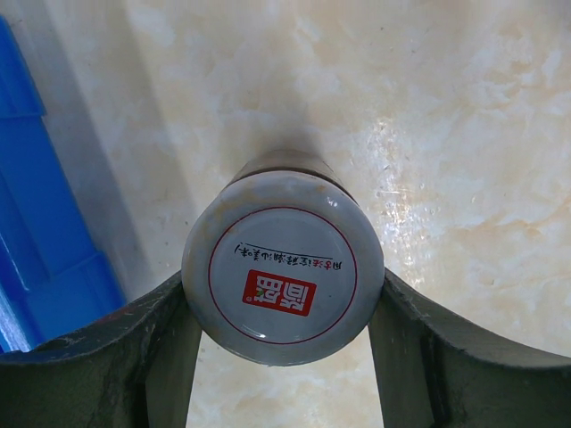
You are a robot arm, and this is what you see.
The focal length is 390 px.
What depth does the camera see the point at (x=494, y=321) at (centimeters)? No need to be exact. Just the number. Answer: 24
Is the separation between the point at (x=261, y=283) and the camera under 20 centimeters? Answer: yes
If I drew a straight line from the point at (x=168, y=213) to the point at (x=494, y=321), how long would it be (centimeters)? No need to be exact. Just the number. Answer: 21
